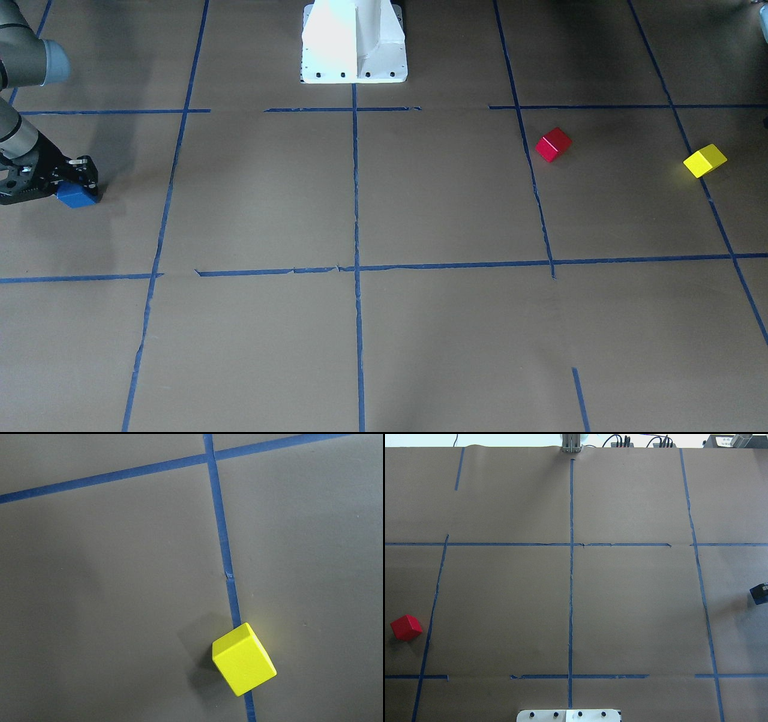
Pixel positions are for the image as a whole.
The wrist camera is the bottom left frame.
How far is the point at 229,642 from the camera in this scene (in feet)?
0.971

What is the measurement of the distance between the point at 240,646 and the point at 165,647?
0.098 meters

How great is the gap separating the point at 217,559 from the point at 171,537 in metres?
0.058

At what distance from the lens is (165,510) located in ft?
1.032

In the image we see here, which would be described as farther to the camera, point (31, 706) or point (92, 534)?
point (31, 706)

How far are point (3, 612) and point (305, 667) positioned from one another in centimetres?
37.0

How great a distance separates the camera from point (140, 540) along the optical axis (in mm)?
320

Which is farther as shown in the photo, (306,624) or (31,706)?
(31,706)

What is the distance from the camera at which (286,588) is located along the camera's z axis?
12.48 inches

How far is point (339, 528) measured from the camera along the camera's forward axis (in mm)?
306

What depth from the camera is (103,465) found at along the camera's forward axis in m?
0.313

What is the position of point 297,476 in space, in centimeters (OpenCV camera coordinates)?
(11.4, -11.1, 30.2)

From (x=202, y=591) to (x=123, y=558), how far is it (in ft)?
0.322

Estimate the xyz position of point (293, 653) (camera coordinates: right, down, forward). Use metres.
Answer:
(0.119, 0.087, 0.325)

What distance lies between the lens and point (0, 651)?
347mm

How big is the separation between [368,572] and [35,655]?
0.405 m

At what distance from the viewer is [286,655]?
32.6cm

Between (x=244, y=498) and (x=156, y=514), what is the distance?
0.100m

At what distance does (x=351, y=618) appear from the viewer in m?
0.316

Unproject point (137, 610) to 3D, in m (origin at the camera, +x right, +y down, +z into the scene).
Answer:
(-0.064, 0.037, 0.331)
